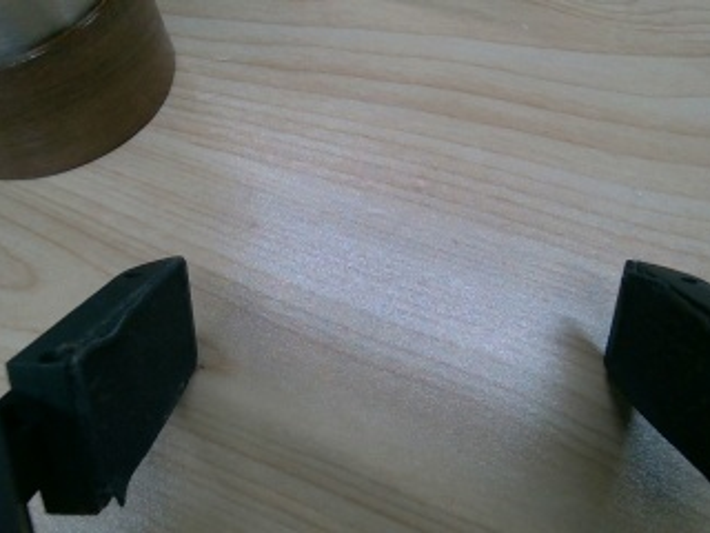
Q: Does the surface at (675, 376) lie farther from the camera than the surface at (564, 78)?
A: no
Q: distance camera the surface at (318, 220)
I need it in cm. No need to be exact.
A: 11
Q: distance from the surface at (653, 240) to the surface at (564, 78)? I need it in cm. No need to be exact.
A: 5
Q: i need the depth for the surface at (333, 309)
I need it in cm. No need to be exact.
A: 10
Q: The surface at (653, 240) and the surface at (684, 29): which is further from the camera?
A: surface at (684, 29)
